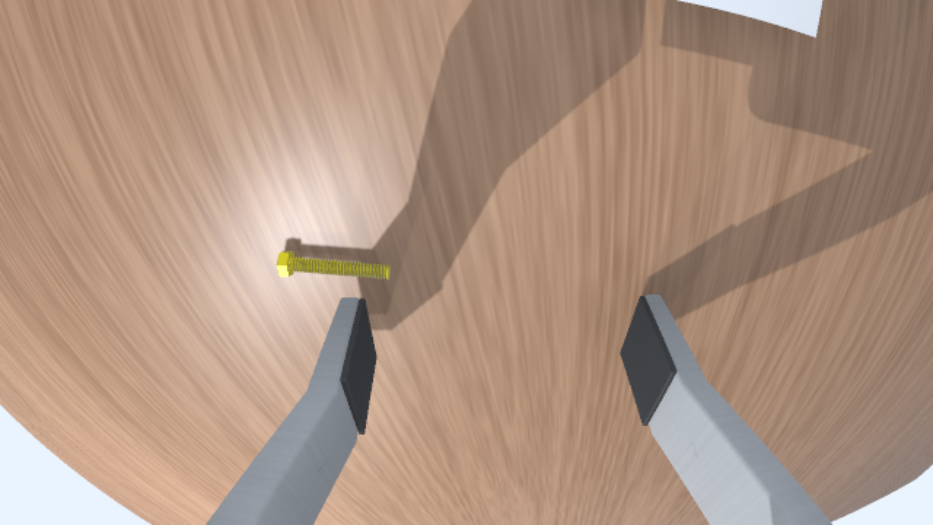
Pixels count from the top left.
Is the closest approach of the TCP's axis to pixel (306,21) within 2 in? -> No
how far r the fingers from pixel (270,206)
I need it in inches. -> 2.7 in
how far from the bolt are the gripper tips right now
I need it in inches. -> 1.9 in
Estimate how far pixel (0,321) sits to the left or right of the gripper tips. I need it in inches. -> Left by 10.7 in
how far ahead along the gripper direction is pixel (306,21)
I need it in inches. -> 0.2 in
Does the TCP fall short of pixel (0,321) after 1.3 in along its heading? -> No
